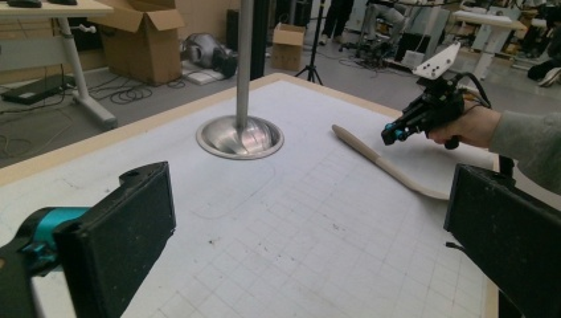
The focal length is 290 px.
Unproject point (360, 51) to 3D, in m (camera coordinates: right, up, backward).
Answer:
(1.000, 1.354, -3.595)

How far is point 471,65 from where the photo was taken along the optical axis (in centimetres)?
361.3

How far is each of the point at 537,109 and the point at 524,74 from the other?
161.7 cm

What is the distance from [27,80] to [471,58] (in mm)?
4667

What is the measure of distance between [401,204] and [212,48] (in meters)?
2.469

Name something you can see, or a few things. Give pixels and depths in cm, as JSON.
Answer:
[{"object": "spatula", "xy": [387, 167], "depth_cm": 46.2}]

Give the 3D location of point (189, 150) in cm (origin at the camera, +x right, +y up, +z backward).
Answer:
(-14.2, 1.3, -44.8)

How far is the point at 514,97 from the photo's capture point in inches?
122.57

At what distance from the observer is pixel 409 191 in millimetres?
427

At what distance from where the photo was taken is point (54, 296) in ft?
0.798

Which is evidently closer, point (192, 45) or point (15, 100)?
point (15, 100)

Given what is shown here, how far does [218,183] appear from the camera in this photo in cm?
39.0

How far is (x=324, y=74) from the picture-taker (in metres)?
2.977

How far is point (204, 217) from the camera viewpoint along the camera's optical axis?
337 millimetres

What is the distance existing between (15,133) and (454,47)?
2000 millimetres

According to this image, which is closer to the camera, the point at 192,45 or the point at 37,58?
the point at 37,58

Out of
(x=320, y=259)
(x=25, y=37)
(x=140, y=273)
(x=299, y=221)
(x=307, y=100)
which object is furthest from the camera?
(x=25, y=37)

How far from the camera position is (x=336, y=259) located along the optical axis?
1.016 ft
